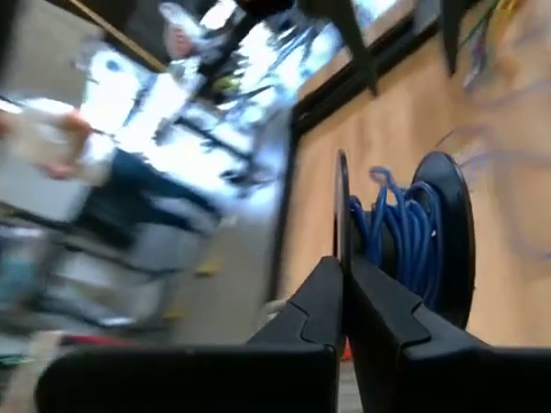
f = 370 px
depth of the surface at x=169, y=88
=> 2562 mm, roughly.
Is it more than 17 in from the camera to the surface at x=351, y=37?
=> No.
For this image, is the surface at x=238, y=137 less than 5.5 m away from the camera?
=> Yes.
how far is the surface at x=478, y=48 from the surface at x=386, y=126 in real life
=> roughly 149 mm
